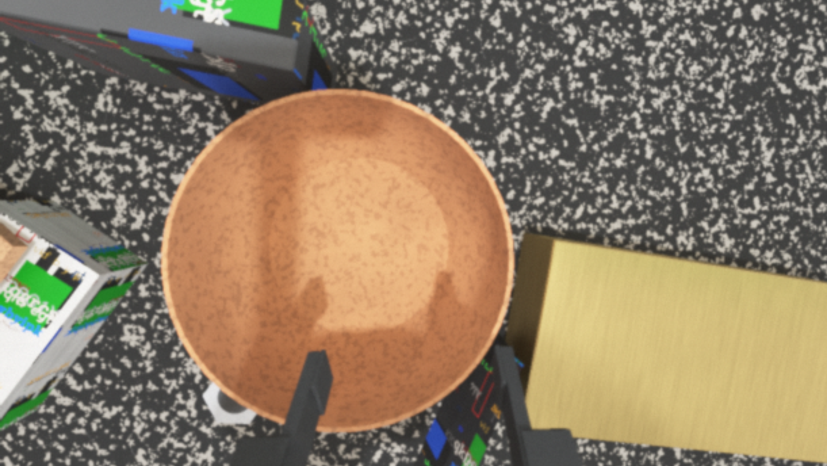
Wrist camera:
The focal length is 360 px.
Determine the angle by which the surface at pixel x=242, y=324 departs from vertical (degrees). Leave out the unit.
17
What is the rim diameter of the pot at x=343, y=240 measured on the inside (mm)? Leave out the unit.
156
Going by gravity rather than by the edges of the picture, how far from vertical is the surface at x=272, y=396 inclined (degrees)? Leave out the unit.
2
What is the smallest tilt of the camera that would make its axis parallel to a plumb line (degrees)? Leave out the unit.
5
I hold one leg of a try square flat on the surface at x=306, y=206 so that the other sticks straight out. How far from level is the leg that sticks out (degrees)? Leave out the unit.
90
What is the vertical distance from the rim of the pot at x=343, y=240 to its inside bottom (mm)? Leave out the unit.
66
